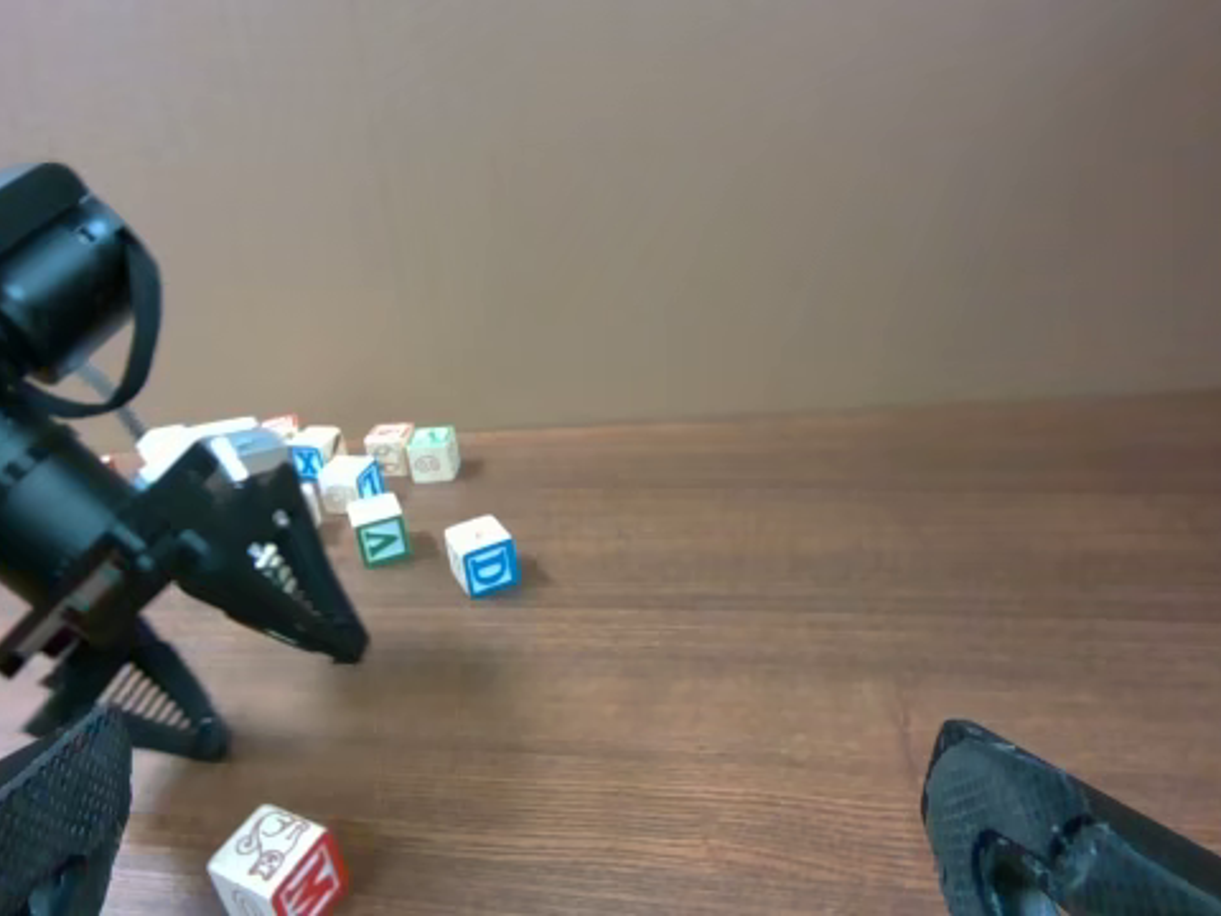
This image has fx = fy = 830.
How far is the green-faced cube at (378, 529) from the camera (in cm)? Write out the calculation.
Real span: about 4.2 cm
Edges: (370, 496), (387, 563)
Span in the image = sqrt((387 - 370)^2 + (563 - 496)^2) = 69 px
Distance from the camera = focal length * real span / span in the image = 830 * 4.2 / 69 = 50.5 cm
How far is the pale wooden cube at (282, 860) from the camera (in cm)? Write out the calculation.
Real span: about 4.5 cm
Edges: (209, 860), (342, 860)
Span in the image = 342 - 209 = 133 px
Distance from the camera = focal length * real span / span in the image = 830 * 4.5 / 133 = 28.1 cm
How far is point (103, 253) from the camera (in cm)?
31.1
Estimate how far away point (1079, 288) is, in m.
0.554
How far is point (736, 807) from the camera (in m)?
0.309
